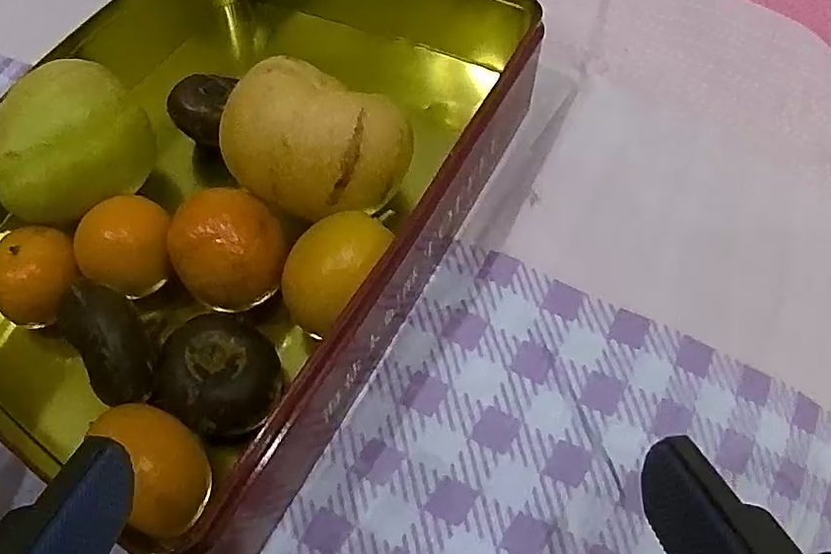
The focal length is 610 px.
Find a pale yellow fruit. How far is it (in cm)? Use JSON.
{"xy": [311, 146], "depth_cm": 17.8}
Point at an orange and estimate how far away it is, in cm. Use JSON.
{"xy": [224, 240], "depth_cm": 18.6}
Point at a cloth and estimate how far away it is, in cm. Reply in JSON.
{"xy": [772, 217], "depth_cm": 22.0}
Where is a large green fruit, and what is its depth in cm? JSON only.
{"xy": [71, 141], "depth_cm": 18.5}
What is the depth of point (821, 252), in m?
0.210
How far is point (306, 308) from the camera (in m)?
0.182
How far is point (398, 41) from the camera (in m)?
0.278
